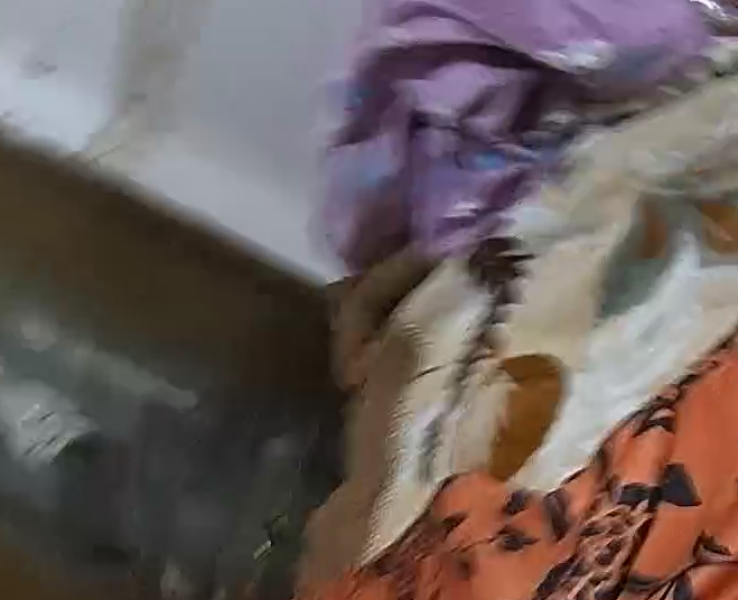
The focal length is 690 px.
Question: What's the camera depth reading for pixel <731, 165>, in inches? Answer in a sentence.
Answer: The range from the camera to pixel <731, 165> is 13.5 inches.

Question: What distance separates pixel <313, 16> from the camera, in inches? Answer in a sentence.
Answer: From the lens, pixel <313, 16> is about 33.4 inches away.

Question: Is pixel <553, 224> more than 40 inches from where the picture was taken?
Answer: No.

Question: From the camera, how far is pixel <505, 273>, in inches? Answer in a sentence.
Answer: As far as I can tell, pixel <505, 273> is 20.0 inches from the camera.

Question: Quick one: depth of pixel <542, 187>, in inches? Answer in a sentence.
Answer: The scene depth at pixel <542, 187> is 18.9 inches.

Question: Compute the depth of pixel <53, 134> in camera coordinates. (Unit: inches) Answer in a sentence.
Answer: The distance between the lens and pixel <53, 134> is 43.1 inches.

